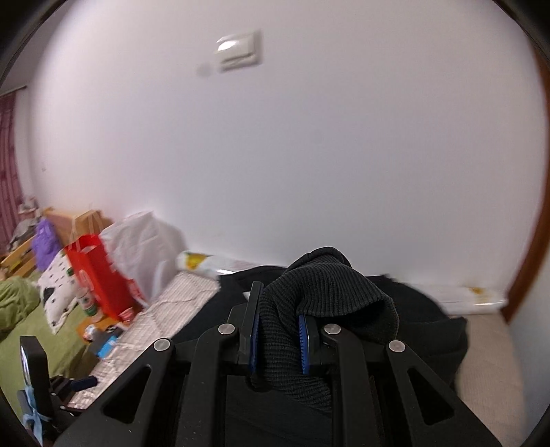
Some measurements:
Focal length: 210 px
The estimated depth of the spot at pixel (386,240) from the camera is 0.393 m.
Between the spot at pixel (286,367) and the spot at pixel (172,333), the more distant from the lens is the spot at pixel (172,333).
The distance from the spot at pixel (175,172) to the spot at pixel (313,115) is 0.345 m.
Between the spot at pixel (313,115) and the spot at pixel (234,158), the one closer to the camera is the spot at pixel (313,115).
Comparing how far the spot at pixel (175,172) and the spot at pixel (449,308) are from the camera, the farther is the spot at pixel (175,172).
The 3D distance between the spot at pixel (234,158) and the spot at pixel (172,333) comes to 0.379 m.
